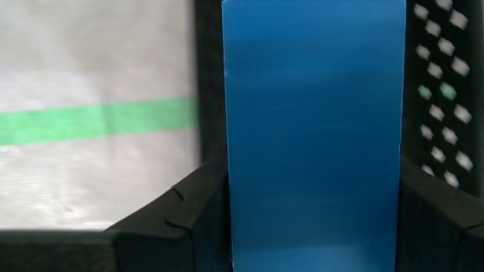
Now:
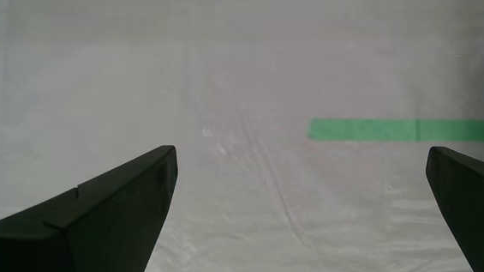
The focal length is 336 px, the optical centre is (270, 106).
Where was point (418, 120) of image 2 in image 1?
[107, 105]
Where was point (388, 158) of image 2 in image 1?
[65, 165]
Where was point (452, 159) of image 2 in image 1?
on the gripper
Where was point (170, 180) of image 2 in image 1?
on the gripper
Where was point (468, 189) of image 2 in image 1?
on the gripper
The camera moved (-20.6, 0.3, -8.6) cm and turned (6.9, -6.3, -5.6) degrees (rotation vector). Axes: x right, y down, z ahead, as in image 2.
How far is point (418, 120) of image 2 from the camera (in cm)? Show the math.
Same point in image 1: (107, 105)
Lens distortion: small
Corrected for the turn = (107, 105) rotated by (-6.9, 6.3, 5.6) degrees = (149, 131)
Shift in x = 149 - 418 = -269 px
Pixels from centre = 149 - 270 = -121 px
Depth = (focal length * move right - pixels from centre * move ahead) / shift = (336 * (-20.6) - (-121) * (-8.6)) / (-269) = (-6921.6 - 1040.6) / (-269) = -7962.2 / (-269) = 29.6 cm
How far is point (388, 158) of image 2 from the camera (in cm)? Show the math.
Same point in image 1: (65, 165)
Lens distortion: small
Corrected for the turn = (65, 165) rotated by (-6.9, 6.3, 5.6) degrees = (102, 185)
Shift in x = 102 - 388 = -286 px
Pixels from centre = 102 - 270 = -168 px
Depth = (focal length * move right - pixels from centre * move ahead) / shift = (336 * (-20.6) - (-168) * (-8.6)) / (-286) = (-6921.6 - 1444.8) / (-286) = -8366.4 / (-286) = 29.3 cm
